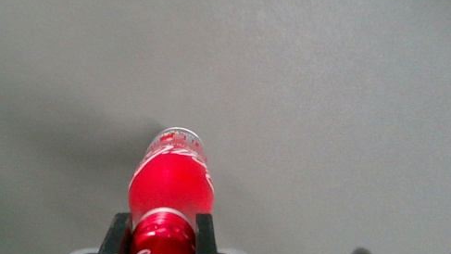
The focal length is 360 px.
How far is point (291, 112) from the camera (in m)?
0.387
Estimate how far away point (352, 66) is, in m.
0.380
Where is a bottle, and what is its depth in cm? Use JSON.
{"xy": [171, 189], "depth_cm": 16.1}
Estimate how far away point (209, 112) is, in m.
0.387
